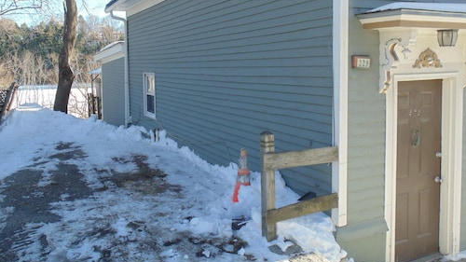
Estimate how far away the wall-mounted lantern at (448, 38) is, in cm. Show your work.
Edge pixels: (437, 38), (457, 38)
True size ≈ 23.2 cm
Size in the image = 457 - 437 = 20 px
Focal length ≈ 390 px
Depth = focal length × true size / size in the image = 390 × 23.2 / 20 = 452.4 cm
